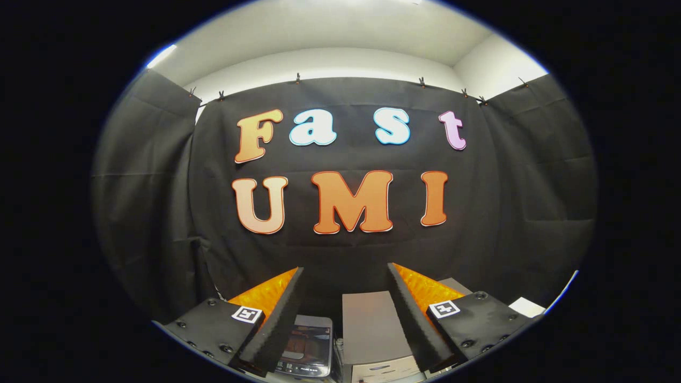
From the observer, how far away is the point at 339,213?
76.8 centimetres

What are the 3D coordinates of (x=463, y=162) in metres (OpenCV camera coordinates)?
(0.691, -0.192, 0.783)

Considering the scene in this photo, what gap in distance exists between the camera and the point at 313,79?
0.821 metres

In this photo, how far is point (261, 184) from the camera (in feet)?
2.611

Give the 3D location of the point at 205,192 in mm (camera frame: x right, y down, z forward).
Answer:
(-800, -1, 787)

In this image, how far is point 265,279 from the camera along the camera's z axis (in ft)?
2.615

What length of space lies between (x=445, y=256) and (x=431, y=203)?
1.225ft

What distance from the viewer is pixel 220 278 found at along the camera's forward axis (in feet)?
2.348

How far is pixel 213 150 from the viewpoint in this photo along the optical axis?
80.2 cm

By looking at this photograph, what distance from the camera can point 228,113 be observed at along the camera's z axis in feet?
2.673

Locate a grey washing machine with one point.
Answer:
(311, 346)

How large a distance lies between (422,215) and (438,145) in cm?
43.4

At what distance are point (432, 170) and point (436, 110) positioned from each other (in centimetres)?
45.3

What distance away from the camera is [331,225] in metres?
0.769

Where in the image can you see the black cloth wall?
(339, 245)

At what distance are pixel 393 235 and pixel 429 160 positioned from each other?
1.545 feet
